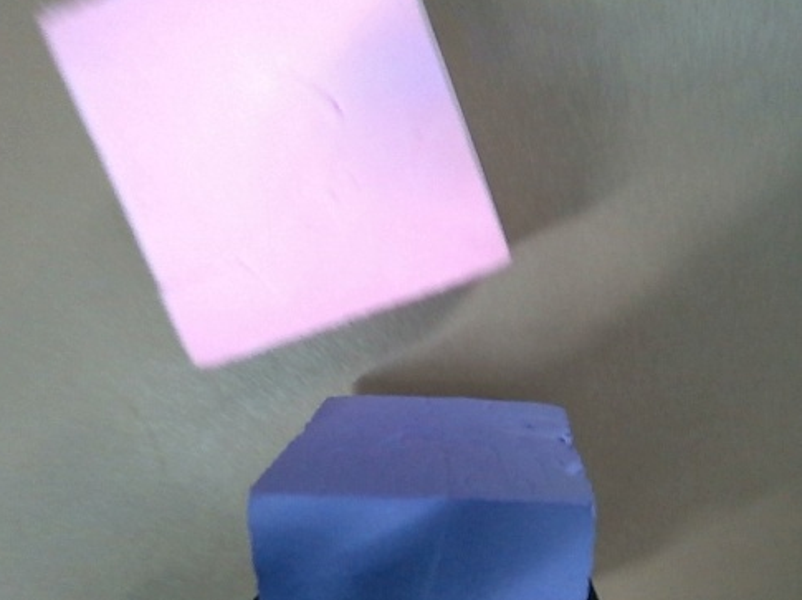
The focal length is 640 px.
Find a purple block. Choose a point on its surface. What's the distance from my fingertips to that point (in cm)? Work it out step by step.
Where the fingertips would meet: at (436, 596), depth ≈ 16.4 cm
Purple block: at (422, 528), depth ≈ 11.1 cm
Ahead = object depth − fingertip depth = 11.1 − 16.4 = -5.3 cm
Right of the fingertips ≈ 0.1 cm
Down from the fingertips ≈ -3.2 cm
Distance = √(ahead² + right² + down²) = √((-5.3)² + 0.1² + (-3.2)²) = 6.2 cm
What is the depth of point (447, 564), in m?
0.113
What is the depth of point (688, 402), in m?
0.170
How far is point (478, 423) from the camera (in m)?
0.144
